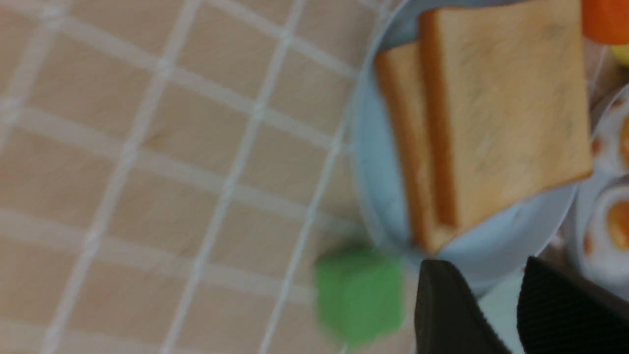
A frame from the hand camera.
Need depth of the spot at pixel (353, 62) from the camera. [inches]
9.9 inches.

How much more distant from the viewpoint is the spot at pixel (406, 304) than the spot at pixel (254, 54), in inches?
2.0 inches.

Is the spot at pixel (540, 224) nearer the camera than the spot at pixel (593, 102), or is it the reverse?
The spot at pixel (540, 224).

What's the range from the camera to the spot at pixel (16, 96), in inches?
7.1 inches.

Say the depth of the spot at pixel (85, 232). [inches]
7.6 inches.

